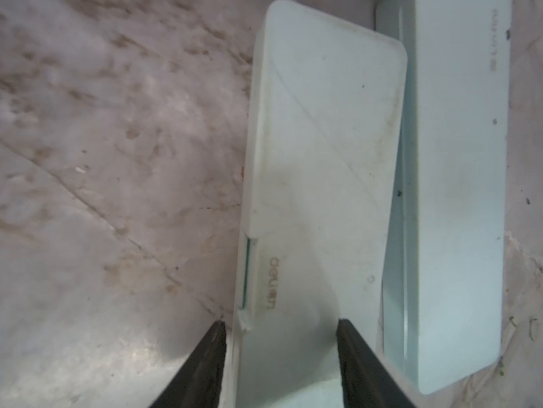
- Tell me how far into the scene the spot at pixel [37, 337] sits, measured from the camera.
- 9.2 cm
- How far away from the viewer does the spot at pixel [278, 84] sit?
- 8.1 cm
- Does the pale case at pixel [324, 141] fall at a range of less than 3.6 cm from the camera? Write 1 for yes and 0 for no.
- 0
